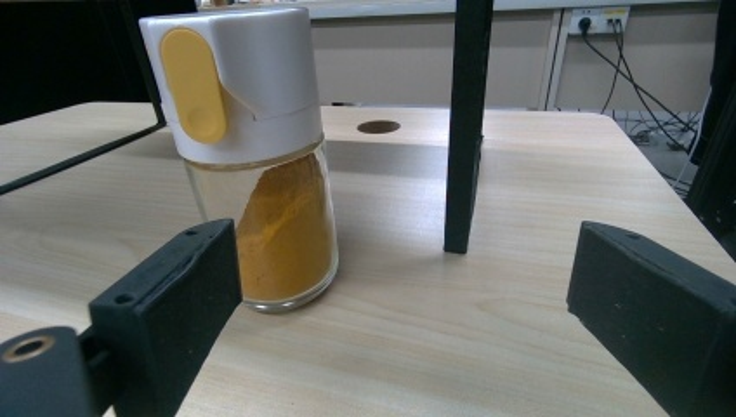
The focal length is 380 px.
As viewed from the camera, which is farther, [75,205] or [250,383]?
[75,205]

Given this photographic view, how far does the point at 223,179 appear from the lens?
3.20 inches

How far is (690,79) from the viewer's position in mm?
1222

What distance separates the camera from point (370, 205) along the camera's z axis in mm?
164

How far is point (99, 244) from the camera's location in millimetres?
149

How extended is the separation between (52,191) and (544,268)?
238 mm

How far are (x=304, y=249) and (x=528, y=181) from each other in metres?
0.125

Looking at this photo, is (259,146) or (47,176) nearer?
(259,146)

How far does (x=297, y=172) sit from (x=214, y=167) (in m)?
0.018

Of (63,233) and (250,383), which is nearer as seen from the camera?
(250,383)

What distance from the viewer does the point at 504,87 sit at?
140.3cm

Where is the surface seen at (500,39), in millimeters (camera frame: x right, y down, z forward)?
(470, -598, 1325)

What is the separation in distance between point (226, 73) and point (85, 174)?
0.208 meters

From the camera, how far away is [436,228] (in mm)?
145

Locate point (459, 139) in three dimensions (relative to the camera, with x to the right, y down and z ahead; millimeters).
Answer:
(25, -19, 104)

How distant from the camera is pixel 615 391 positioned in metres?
0.082

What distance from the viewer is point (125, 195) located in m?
0.189

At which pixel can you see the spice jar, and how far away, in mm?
(252, 157), 78 mm
